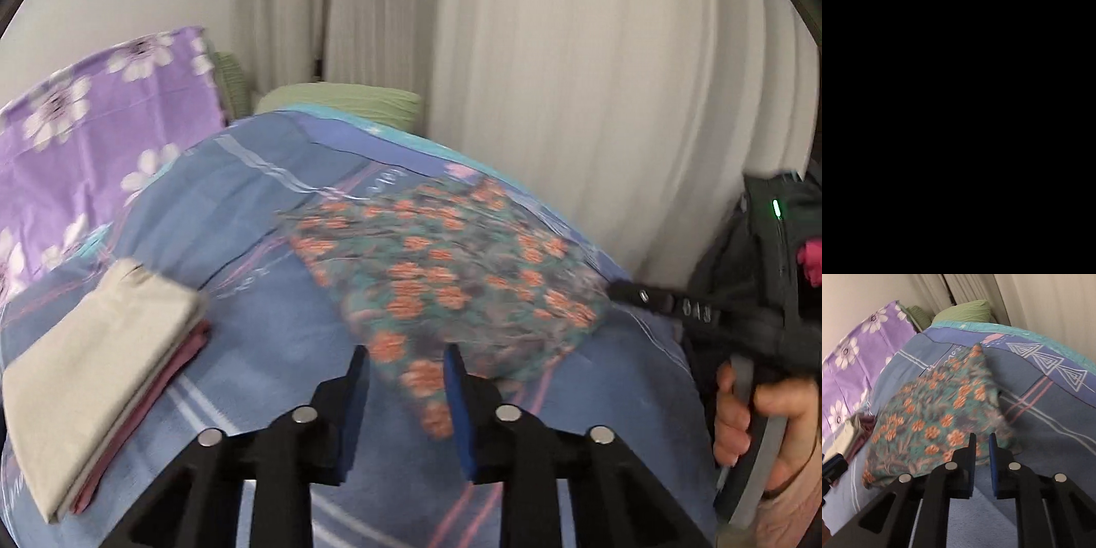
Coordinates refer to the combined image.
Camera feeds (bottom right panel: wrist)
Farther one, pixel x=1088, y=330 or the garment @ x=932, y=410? Pixel x=1088, y=330
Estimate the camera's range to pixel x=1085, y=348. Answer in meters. 0.403 meters
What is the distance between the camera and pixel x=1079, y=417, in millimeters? 160 millimeters
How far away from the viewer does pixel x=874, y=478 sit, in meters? 0.176 meters
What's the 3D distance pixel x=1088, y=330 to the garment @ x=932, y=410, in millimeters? 604 millimeters
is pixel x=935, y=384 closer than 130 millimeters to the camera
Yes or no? No
